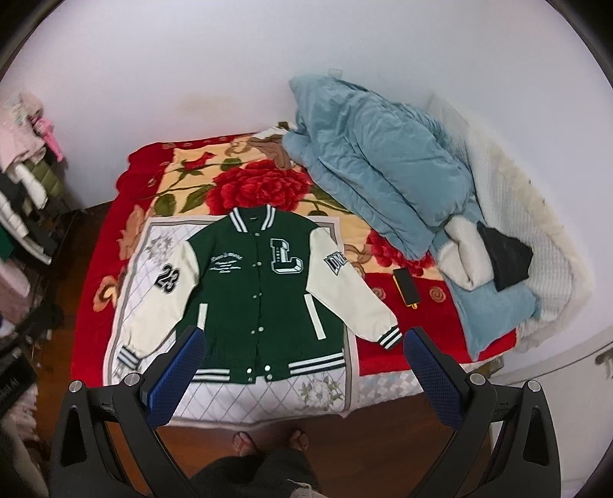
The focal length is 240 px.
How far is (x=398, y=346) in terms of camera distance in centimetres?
71.1

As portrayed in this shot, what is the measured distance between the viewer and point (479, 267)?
758 millimetres

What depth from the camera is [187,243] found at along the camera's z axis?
0.803 meters

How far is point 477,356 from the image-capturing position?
27.07 inches

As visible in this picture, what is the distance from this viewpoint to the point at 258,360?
2.147 feet

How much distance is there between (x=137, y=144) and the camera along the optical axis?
105.2 centimetres

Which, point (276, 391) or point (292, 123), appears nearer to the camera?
point (276, 391)

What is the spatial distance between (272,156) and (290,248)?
1.791 feet

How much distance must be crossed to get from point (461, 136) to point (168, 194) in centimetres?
152.8

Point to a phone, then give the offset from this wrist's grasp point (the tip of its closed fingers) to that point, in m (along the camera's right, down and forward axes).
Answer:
[406, 291], offset (0.360, 0.085, 0.704)

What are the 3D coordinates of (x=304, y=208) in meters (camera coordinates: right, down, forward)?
(-0.023, -0.209, 0.963)

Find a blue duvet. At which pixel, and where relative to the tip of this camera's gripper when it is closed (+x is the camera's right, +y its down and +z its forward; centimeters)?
(387,169), offset (29.2, -38.0, 69.4)

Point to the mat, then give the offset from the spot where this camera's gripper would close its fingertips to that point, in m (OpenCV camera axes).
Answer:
(142,268), offset (-0.634, -0.001, 0.598)

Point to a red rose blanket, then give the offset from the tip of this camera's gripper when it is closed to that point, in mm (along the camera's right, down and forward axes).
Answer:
[268,184], offset (-188, -372, 885)

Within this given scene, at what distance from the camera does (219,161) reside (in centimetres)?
108.6

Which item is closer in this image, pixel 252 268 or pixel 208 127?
pixel 252 268

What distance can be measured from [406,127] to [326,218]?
501 mm

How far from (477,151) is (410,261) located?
2.301 ft

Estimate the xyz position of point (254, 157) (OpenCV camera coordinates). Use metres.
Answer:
(-0.284, -0.520, 1.108)

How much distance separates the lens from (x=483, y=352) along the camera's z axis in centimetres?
71.0
